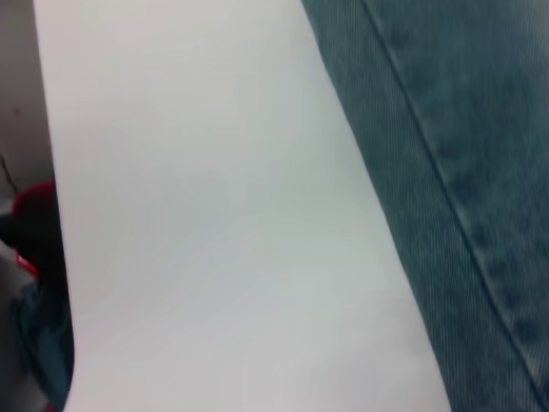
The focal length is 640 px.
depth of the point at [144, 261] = 260 mm
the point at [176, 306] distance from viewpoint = 252 mm
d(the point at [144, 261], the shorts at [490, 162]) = 141 mm
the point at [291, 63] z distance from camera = 273 mm
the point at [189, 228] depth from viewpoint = 261 mm
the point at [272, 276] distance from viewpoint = 248 mm
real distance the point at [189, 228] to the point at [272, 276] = 41 mm
